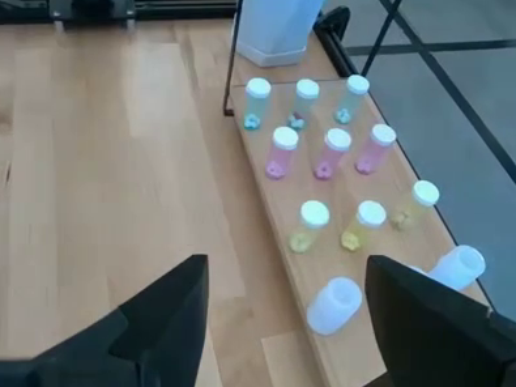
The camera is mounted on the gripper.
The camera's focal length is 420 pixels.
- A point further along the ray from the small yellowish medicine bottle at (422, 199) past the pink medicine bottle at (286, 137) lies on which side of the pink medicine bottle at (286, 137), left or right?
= left
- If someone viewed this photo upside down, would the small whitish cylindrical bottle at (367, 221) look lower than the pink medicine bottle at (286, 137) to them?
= no
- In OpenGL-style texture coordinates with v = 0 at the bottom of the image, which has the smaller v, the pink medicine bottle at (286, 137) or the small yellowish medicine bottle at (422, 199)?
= the small yellowish medicine bottle
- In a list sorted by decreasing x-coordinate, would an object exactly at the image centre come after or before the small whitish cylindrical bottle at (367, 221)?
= after
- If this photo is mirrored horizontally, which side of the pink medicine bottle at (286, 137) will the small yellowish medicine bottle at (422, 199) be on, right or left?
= left
